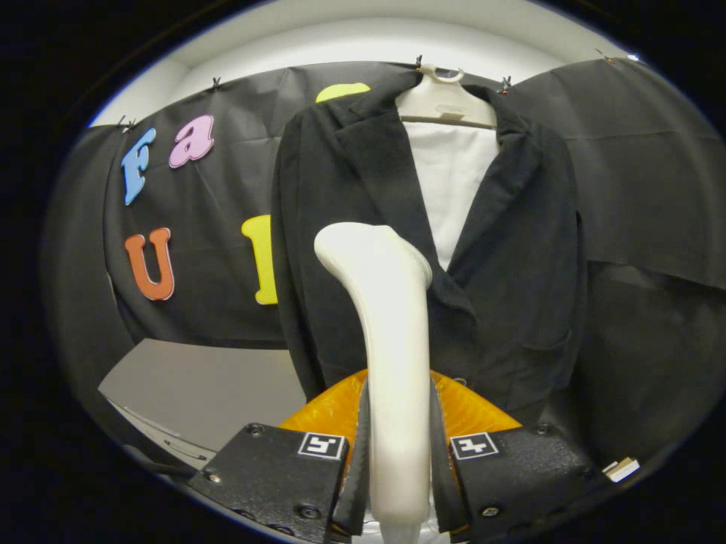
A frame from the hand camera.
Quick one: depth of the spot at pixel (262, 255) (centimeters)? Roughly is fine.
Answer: 70 cm
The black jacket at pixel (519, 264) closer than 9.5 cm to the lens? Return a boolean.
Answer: false
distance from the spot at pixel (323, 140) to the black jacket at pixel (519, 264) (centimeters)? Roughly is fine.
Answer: 27 cm
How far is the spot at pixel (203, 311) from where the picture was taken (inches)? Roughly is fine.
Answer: 29 in
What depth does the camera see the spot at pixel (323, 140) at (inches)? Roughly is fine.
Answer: 9 in
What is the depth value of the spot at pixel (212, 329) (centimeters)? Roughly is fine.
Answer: 76 cm
